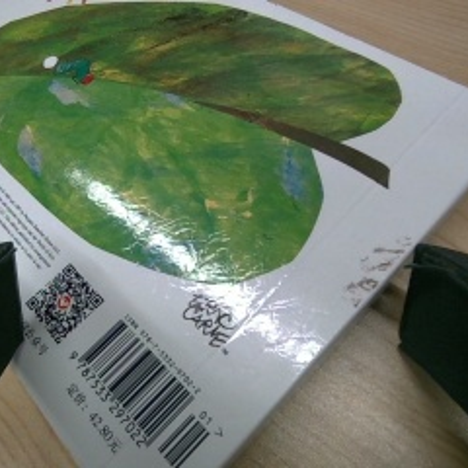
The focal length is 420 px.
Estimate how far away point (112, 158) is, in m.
0.107
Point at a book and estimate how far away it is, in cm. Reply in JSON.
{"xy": [213, 160], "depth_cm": 10.1}
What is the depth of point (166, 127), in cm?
10.8
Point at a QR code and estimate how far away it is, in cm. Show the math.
Position in the image: (65, 303)
Opposite edges: (43, 321), (87, 282)
Apparent size = √((87 − 43)² + (321 − 282)²) = 59 px
Physical size ≈ 1.2 cm
Distance = focal length × physical size ÷ apparent size = 420 × 1.2 ÷ 59 = 8.5 cm
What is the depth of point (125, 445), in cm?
7.6
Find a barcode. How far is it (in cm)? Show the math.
Position in the image: (151, 394)
Opposite edges: (96, 341), (171, 421)
Apparent size = √((171 − 96)² + (421 − 341)²) = 110 px
Physical size ≈ 2.1 cm
Distance = focal length × physical size ÷ apparent size = 420 × 2.1 ÷ 110 = 8.0 cm
